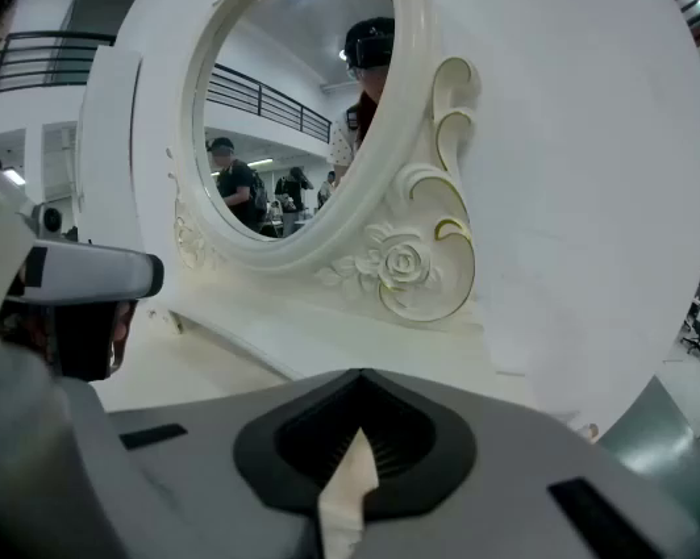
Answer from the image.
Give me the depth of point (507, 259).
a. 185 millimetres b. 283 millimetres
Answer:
a.
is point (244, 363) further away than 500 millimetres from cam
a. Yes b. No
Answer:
b.
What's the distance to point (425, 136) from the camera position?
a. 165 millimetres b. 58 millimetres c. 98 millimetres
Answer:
a.
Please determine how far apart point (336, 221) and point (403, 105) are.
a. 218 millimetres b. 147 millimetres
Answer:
b.
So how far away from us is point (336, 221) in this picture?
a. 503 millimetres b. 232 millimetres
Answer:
b.
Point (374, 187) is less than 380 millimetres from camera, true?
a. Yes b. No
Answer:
a.
